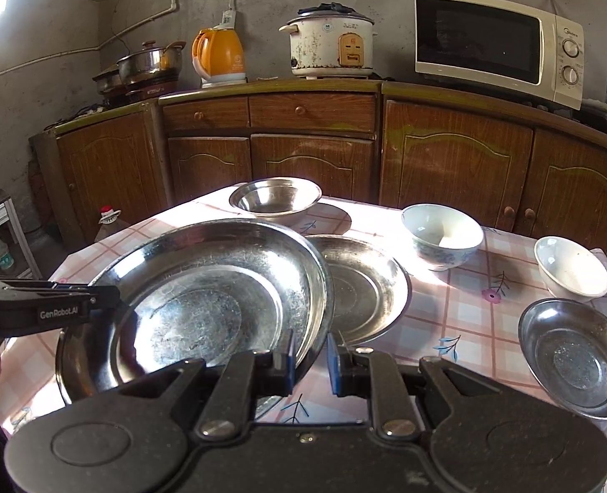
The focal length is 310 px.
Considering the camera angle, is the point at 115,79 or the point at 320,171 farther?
the point at 115,79

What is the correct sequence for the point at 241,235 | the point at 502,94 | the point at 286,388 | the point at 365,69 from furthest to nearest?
the point at 365,69, the point at 502,94, the point at 241,235, the point at 286,388

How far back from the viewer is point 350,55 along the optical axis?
802mm

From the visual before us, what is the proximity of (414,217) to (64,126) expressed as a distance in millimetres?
1203

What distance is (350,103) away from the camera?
2.375 ft

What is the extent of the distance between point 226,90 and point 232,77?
182 millimetres

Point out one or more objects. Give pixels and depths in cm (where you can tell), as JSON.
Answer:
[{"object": "steel bowl", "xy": [276, 200], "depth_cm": 61.1}, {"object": "patterned white bowl", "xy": [443, 237], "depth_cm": 47.8}, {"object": "small steel plate", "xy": [578, 358]}, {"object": "plain white bowl", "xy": [572, 273], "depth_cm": 38.4}, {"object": "large steel plate", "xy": [207, 300], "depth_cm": 20.7}, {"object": "medium steel plate", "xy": [361, 287], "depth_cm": 41.0}]

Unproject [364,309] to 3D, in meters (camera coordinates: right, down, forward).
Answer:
(0.075, 0.078, 0.376)

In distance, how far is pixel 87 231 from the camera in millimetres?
1059

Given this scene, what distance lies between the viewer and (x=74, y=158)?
91.1 cm

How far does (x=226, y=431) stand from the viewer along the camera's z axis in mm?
53

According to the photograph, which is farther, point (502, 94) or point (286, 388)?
point (502, 94)

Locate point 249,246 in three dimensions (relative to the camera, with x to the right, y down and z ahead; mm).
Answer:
(-39, 0, 227)

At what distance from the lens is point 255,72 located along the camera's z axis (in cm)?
126.2

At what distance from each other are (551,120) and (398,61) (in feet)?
2.23

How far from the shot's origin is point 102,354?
0.17 m

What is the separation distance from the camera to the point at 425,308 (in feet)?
1.23

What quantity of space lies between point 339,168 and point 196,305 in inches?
27.29
